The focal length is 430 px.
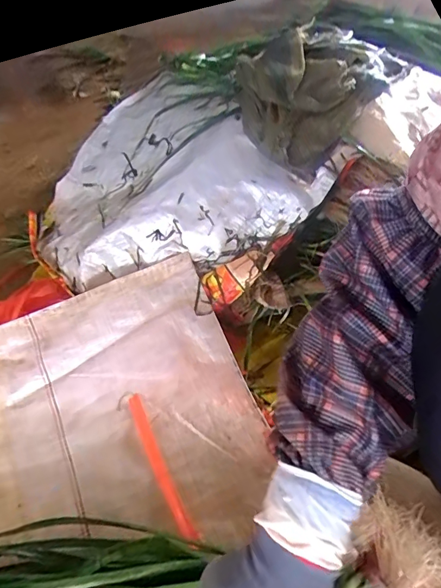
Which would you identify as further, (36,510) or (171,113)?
(171,113)

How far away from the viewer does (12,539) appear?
476 mm

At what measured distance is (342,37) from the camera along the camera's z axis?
67.9 cm

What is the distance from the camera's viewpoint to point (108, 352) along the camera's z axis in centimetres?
61.2

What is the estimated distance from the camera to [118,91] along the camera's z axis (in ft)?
4.276

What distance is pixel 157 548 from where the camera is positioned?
1.413 feet

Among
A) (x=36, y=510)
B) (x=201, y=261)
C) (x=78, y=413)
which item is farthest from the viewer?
(x=201, y=261)

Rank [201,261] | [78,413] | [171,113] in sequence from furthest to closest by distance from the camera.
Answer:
[171,113] > [201,261] > [78,413]

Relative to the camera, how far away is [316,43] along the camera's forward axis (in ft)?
2.175

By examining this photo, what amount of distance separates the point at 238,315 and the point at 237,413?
0.153 metres

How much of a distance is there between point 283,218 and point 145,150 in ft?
0.952

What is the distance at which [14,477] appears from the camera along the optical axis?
0.528m

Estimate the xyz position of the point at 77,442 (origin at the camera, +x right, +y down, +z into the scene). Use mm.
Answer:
(-186, 193, 558)

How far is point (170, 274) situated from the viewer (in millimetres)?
646

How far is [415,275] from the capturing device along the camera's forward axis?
11.66 inches

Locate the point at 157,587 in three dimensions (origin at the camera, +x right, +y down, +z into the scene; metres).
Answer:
(-0.057, 0.264, 0.386)

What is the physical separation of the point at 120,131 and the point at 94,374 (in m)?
0.456

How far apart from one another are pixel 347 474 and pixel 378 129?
1.641ft

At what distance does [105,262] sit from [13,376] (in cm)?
21.4

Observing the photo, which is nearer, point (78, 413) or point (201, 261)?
point (78, 413)

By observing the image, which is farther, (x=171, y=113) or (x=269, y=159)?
(x=171, y=113)

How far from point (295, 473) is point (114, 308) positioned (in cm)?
39.7

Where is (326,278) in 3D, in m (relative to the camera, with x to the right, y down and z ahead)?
(0.089, -0.013, 0.360)
